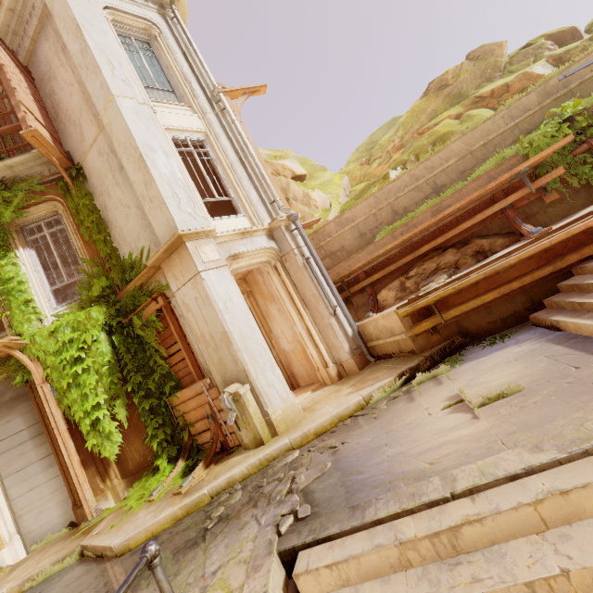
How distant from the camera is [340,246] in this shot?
33.7ft

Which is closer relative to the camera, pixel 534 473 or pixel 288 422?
pixel 534 473

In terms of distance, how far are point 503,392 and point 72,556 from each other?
7455 millimetres

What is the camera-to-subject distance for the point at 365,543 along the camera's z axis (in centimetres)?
243

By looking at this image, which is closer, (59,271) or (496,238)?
(496,238)

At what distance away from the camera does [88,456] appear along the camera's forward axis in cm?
704

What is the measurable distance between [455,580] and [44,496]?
904cm

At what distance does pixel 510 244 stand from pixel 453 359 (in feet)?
12.7

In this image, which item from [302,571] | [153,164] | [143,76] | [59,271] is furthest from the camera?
[59,271]

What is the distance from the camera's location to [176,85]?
345 inches

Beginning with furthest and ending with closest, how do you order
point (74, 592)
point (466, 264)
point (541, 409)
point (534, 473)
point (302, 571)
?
point (466, 264)
point (74, 592)
point (541, 409)
point (302, 571)
point (534, 473)

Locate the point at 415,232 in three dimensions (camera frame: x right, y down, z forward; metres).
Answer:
(3.07, -1.66, 7.64)

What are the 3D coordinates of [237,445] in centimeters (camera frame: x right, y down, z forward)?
(-126, 318, 633)

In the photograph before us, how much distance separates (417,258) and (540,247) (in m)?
4.09

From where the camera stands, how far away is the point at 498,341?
513 centimetres

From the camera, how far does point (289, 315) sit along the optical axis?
27.2 ft

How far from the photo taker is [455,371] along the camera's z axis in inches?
192

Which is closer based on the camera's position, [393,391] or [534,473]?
[534,473]

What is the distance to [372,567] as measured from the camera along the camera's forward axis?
2.33 metres

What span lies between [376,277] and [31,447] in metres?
9.85

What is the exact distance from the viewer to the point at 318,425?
513cm

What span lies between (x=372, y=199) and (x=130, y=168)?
7055 millimetres

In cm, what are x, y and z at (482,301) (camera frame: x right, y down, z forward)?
(332, 9, 530)
